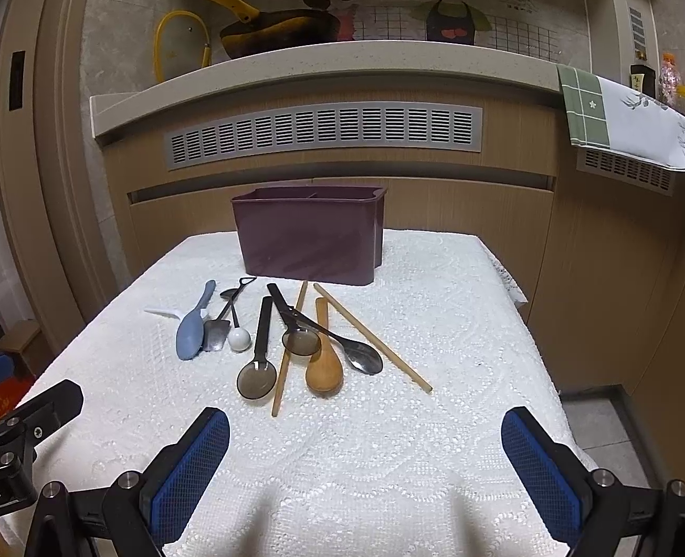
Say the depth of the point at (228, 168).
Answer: 553 mm
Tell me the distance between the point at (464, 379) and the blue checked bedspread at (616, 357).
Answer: no blue checked bedspread in this image
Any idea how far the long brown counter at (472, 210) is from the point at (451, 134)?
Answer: 139 mm
